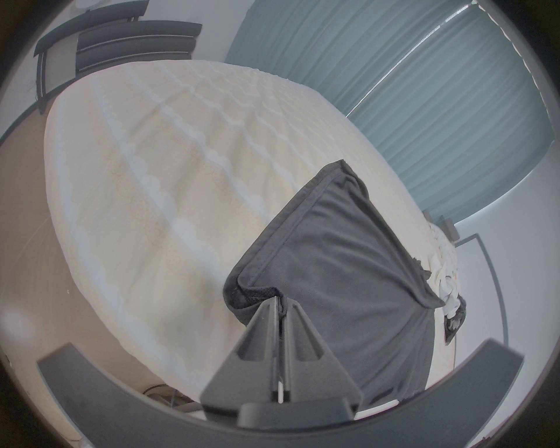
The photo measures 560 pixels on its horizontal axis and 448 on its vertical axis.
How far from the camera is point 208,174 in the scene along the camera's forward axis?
0.145 meters

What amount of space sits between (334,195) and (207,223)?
0.198m

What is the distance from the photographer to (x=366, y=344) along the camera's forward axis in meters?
0.146

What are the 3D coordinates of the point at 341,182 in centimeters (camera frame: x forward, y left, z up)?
(26.8, -11.7, 7.9)

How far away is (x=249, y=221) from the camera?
0.150 meters

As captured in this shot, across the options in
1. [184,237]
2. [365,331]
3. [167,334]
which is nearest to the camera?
[167,334]

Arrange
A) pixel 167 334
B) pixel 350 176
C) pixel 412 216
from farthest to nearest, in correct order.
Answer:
pixel 412 216 > pixel 350 176 > pixel 167 334

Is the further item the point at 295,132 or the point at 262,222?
the point at 295,132

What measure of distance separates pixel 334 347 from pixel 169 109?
1.203ft

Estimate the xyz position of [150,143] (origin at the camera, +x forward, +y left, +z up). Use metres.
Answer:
(0.121, 0.140, 0.088)

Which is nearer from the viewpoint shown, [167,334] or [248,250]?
[167,334]

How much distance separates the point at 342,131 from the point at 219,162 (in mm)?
652

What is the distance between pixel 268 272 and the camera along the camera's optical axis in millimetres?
132

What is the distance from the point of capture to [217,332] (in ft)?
0.302

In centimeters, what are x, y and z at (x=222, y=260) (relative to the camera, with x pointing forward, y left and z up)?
(11.9, 4.7, -3.0)

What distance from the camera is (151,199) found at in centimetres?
10.5

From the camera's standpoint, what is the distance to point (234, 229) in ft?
0.451

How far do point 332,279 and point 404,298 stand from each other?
0.733 feet

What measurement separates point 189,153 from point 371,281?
296 millimetres

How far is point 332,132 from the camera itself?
1.533 ft

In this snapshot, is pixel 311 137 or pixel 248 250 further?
pixel 311 137

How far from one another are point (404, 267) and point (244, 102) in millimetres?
505

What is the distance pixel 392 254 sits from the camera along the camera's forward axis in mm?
271
